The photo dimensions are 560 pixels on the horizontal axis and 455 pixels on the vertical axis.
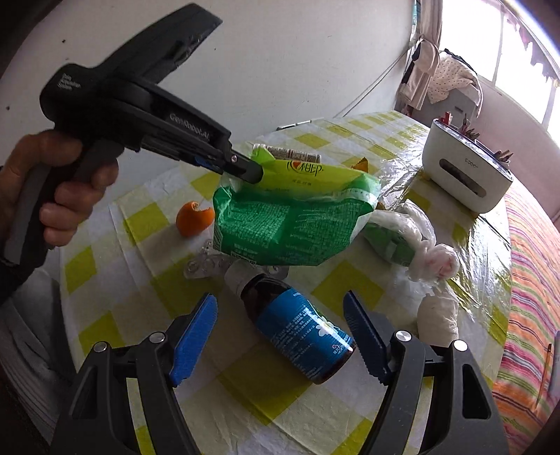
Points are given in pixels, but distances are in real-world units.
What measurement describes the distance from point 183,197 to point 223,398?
0.240 meters

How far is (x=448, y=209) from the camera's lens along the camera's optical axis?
0.301 metres

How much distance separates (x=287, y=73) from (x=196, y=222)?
2.014 ft

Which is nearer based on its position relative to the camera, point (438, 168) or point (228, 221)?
point (228, 221)

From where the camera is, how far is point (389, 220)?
0.650 feet

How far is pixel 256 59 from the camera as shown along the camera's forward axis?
44.1cm

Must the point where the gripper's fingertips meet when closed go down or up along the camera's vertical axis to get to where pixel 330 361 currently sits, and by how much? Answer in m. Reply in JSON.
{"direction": "down", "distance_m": 0.040}

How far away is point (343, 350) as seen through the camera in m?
0.121

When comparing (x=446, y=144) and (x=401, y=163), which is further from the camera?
(x=401, y=163)

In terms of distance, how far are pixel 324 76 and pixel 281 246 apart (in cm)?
81.0

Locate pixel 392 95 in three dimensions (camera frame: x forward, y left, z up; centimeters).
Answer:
(106.9, -75.8, 95.9)

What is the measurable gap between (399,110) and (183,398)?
6.243 ft

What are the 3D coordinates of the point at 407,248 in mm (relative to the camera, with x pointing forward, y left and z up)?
(184, -124, -10)

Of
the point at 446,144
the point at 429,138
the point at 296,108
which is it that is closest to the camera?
the point at 446,144

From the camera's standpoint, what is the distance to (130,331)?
5.84 inches

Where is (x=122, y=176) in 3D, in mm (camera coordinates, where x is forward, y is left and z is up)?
(412, 388, 152)

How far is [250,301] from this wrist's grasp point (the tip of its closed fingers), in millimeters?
32

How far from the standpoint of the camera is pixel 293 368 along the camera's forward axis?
14.8 centimetres

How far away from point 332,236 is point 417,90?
1.698 metres

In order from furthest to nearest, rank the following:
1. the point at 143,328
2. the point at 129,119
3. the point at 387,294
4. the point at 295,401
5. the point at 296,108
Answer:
the point at 296,108
the point at 387,294
the point at 143,328
the point at 295,401
the point at 129,119

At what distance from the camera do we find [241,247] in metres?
0.142

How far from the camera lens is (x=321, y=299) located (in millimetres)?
189

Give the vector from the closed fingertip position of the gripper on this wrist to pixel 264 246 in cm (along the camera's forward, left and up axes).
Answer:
(1.0, 1.1, 3.1)

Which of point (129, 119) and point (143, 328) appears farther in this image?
point (143, 328)

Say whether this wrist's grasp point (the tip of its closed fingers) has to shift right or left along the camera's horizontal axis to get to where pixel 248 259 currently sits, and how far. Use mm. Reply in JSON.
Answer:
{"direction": "left", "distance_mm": 23}

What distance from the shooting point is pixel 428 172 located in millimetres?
340

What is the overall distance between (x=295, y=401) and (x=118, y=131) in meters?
0.210
